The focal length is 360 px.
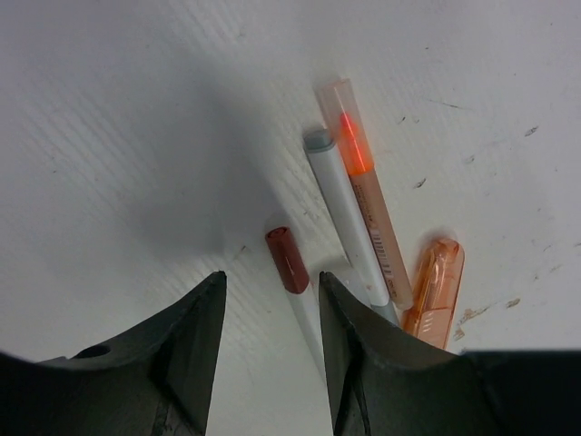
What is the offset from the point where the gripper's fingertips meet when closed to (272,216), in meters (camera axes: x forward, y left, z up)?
(0.013, 0.002, 0.026)

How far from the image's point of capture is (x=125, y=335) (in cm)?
8.5

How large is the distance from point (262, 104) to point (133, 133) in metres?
0.052

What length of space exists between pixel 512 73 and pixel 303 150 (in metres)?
0.104

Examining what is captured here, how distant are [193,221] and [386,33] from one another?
0.370ft

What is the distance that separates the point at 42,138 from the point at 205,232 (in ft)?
0.234

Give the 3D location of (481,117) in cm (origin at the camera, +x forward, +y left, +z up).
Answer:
(16.6, -8.8, 4.9)

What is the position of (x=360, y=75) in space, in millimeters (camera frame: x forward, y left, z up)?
(148, -27, 61)

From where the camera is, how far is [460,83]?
0.518ft

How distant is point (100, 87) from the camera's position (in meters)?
0.130

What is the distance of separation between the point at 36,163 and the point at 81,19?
2.18 inches

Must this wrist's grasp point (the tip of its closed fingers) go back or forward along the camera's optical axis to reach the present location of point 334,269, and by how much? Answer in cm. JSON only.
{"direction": "forward", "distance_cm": 2.8}

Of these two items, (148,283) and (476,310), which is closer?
(148,283)

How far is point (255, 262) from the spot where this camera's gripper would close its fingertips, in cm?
2.3

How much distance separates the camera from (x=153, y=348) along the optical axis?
7.6 centimetres

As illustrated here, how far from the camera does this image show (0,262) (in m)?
0.144

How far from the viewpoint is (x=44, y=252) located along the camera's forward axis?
14.7 centimetres

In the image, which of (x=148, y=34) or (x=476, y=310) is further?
(x=476, y=310)

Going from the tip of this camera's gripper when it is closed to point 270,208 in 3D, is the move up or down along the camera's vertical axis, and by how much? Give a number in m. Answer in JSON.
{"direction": "up", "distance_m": 0.030}

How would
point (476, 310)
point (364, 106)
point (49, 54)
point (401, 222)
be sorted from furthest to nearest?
point (476, 310) → point (401, 222) → point (364, 106) → point (49, 54)

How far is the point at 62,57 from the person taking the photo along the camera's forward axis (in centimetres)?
12.5

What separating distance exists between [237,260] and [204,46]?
90 millimetres

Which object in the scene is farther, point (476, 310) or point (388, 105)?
point (476, 310)

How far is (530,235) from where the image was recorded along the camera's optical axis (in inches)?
7.75

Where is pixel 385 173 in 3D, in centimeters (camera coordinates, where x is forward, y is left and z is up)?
(16.5, -4.2, 2.2)

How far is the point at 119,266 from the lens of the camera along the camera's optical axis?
0.155 meters

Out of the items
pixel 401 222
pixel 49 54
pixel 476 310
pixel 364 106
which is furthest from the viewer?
pixel 476 310
